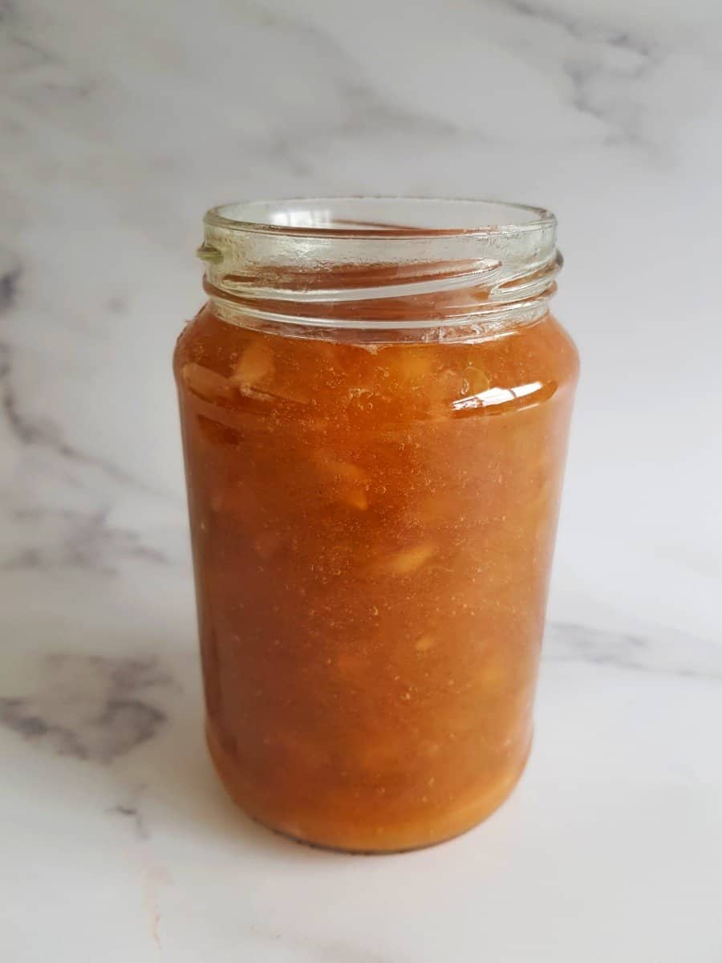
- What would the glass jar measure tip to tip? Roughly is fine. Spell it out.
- one hundred twelve millimetres
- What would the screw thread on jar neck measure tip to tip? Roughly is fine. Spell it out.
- fifty-nine millimetres
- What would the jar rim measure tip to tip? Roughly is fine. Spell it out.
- sixty-nine millimetres
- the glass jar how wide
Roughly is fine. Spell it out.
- sixty-three millimetres
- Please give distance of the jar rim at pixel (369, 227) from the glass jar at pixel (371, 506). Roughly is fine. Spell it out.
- eighty-four millimetres
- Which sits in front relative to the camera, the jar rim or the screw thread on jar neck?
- the screw thread on jar neck
